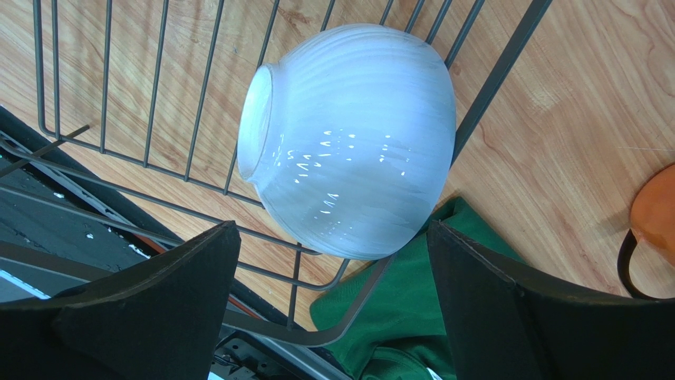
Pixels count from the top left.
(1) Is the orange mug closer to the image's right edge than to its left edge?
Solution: yes
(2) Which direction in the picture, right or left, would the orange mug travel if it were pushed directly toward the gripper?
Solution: left
